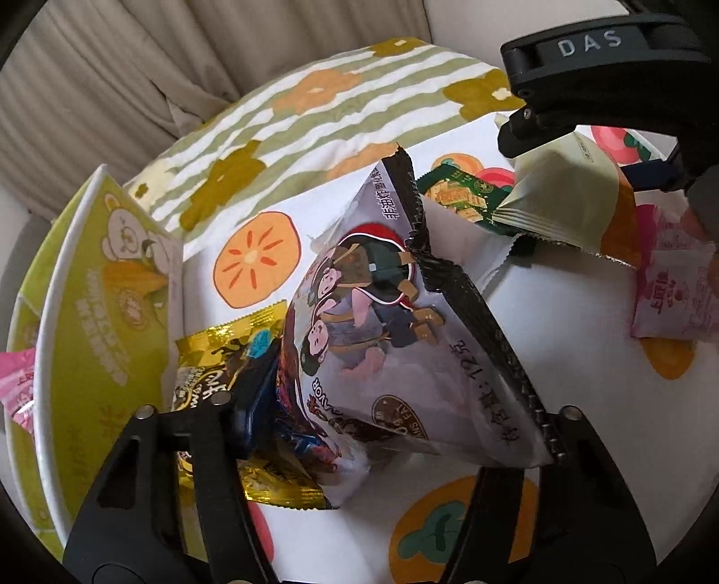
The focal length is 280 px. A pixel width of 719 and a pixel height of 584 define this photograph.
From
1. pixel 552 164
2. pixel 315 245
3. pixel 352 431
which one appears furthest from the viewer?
pixel 315 245

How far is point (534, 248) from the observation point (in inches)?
5.26

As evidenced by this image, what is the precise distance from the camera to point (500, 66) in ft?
2.079

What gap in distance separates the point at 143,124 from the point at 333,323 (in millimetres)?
1294

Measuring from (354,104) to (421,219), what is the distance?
2.131 feet

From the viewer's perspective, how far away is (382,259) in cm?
7.2

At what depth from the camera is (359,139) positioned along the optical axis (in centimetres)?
50.1

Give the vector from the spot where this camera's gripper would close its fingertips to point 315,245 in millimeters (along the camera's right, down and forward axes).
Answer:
(-26, -53, 43)

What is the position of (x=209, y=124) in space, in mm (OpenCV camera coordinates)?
(-537, -546, 782)

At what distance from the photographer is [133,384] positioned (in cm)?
10.6

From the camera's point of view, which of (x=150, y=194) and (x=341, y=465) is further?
(x=150, y=194)

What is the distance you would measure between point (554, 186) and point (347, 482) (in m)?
0.149

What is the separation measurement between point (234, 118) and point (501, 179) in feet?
2.896

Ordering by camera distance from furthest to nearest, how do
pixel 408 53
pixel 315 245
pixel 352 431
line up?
pixel 408 53
pixel 315 245
pixel 352 431

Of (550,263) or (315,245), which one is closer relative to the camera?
(550,263)

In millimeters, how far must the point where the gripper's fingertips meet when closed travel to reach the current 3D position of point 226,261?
122

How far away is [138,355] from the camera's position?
12.0 centimetres

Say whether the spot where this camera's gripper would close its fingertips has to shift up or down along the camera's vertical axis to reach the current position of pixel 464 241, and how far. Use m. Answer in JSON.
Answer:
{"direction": "up", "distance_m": 0.050}

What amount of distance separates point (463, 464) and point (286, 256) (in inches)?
6.18

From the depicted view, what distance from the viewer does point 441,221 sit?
12.9 centimetres

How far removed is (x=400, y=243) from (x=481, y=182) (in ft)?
0.392

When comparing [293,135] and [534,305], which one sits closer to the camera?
[534,305]

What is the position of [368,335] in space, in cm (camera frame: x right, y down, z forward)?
(0.3, 1.4, 6.3)

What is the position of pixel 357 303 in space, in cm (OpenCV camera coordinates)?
(0.0, 0.7, 6.8)

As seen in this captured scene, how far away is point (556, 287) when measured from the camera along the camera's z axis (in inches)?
4.74

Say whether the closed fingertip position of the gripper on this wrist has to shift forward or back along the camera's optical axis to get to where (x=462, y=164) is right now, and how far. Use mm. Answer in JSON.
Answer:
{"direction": "forward", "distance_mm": 44}

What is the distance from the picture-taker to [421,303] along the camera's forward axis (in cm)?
6.1
